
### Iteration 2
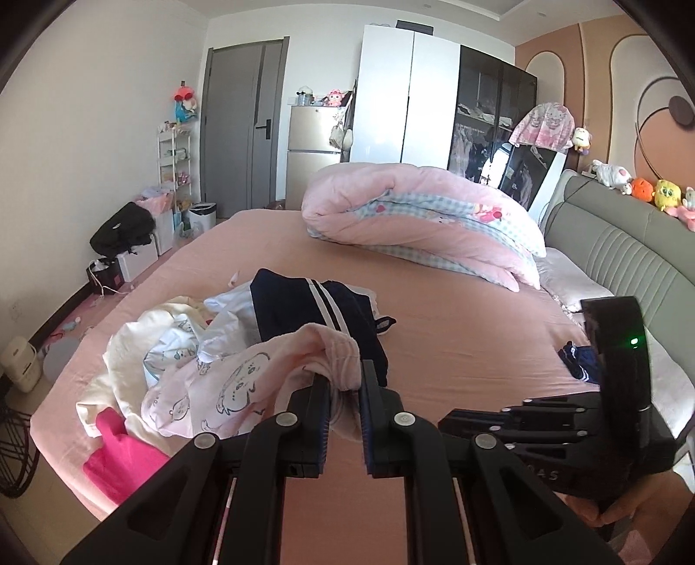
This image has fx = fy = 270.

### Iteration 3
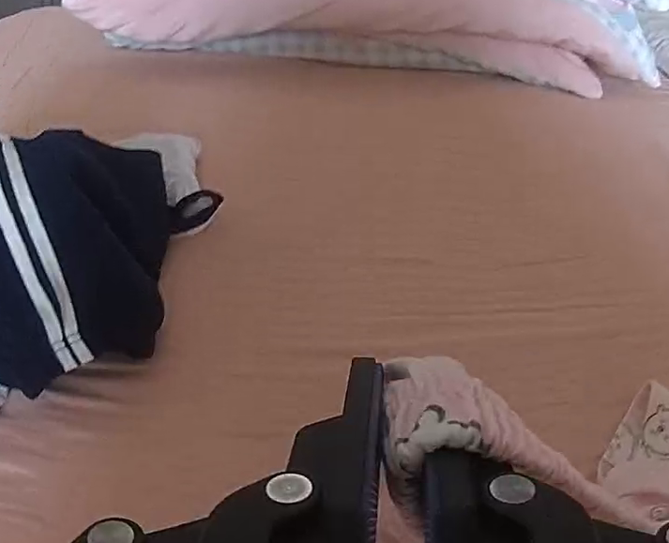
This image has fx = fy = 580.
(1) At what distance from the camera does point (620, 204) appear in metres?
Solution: 0.524 metres
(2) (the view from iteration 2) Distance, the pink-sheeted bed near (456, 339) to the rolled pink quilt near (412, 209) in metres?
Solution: 0.430 metres
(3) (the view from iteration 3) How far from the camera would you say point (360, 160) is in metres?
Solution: 0.587 metres
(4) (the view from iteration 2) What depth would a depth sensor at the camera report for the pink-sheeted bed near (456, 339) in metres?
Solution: 0.544 metres
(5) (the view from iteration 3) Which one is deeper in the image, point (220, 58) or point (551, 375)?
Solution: Point (220, 58)
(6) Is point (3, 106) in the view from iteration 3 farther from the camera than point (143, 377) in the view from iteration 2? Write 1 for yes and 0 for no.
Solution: 1
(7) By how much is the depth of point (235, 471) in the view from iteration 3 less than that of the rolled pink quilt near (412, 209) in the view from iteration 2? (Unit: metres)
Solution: 0.447 metres
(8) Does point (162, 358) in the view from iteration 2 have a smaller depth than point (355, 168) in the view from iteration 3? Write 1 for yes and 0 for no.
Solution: 1
